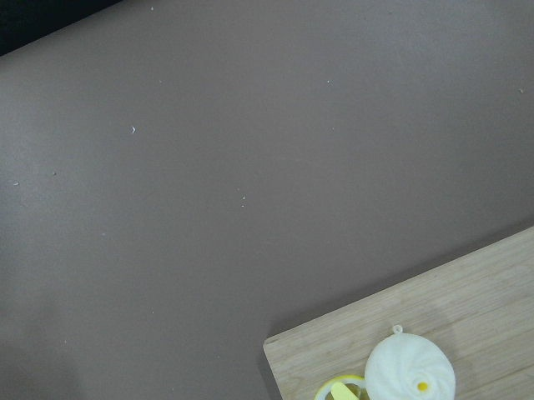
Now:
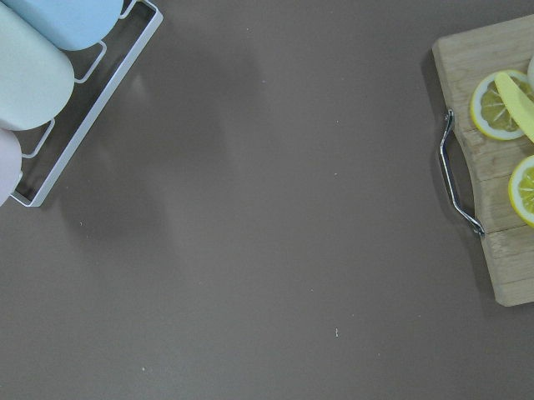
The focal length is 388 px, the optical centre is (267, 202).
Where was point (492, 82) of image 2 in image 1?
[329, 393]
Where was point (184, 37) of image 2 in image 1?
[2, 357]
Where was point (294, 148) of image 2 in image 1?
out of view
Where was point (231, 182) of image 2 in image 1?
out of view
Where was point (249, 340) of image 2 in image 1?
out of view
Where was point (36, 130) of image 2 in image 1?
out of view
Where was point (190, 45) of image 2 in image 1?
[8, 366]
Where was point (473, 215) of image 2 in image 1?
out of view
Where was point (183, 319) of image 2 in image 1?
out of view
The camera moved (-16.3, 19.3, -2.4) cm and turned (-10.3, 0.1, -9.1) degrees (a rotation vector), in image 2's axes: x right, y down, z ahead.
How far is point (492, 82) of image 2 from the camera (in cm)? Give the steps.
In image 1: (329, 393)
Lens distortion: small
Without the rotation = (329, 393) rotated by (10.3, -0.1, 9.1) degrees = (301, 319)
Parallax in y = 319 - 82 = 237 px
Pixels from centre = 319 - 202 = 117 px
Depth = (focal length * move down - pixels from centre * move ahead) / parallax = (388 * 19.3 - 117 * (-2.4)) / 237 = (7488.4 - (-280.8)) / 237 = 7769.2 / 237 = 32.8 cm
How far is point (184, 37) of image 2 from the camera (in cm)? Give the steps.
In image 1: (2, 357)
Lens distortion: small
Without the rotation = (2, 357) rotated by (10.3, -0.1, 9.1) degrees = (-2, 240)
Parallax in y = 240 - 37 = 203 px
Pixels from centre = 240 - 202 = 38 px
Depth = (focal length * move down - pixels from centre * move ahead) / parallax = (388 * 19.3 - 38 * (-2.4)) / 203 = (7488.4 - (-91.2)) / 203 = 7579.6 / 203 = 37.3 cm
